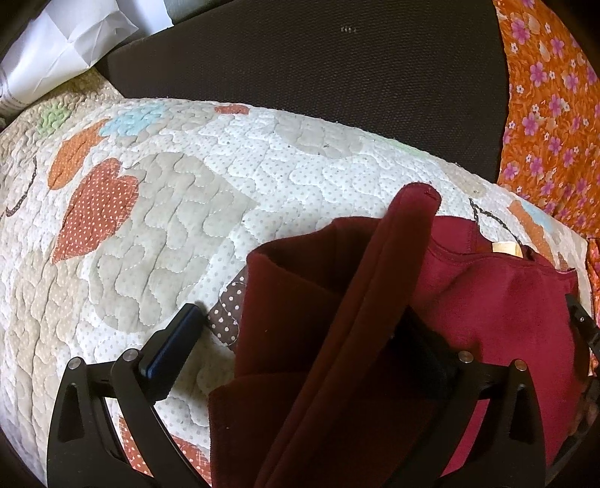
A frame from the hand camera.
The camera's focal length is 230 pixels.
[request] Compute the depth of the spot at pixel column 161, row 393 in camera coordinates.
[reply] Estimated at 2.5 in.
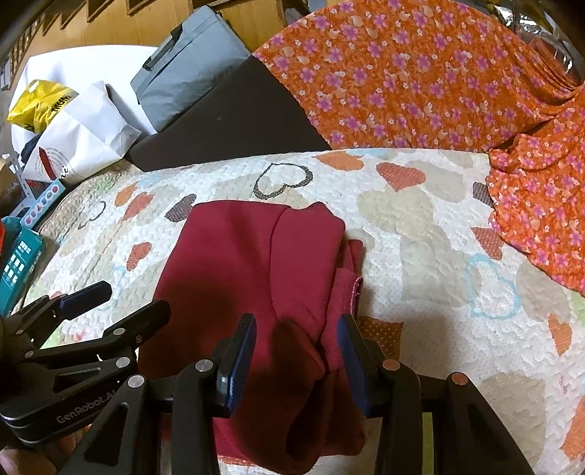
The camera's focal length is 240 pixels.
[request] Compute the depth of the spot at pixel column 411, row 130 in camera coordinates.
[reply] Estimated at 17.2 in.
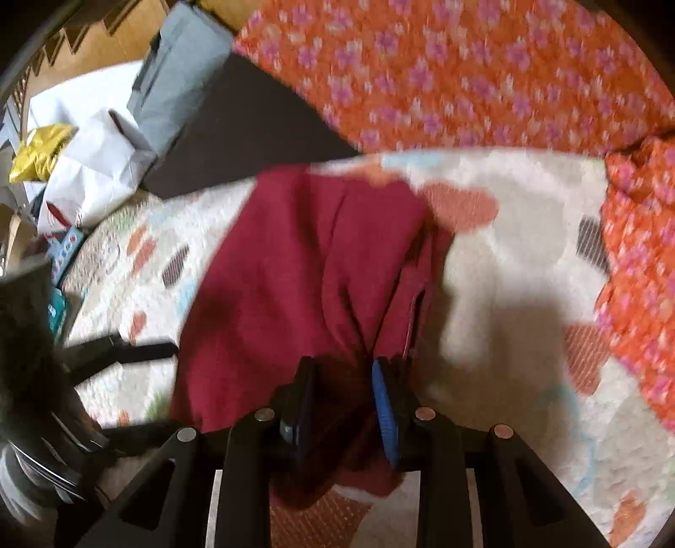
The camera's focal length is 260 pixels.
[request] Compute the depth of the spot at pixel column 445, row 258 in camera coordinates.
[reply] Estimated at 8.2 in.
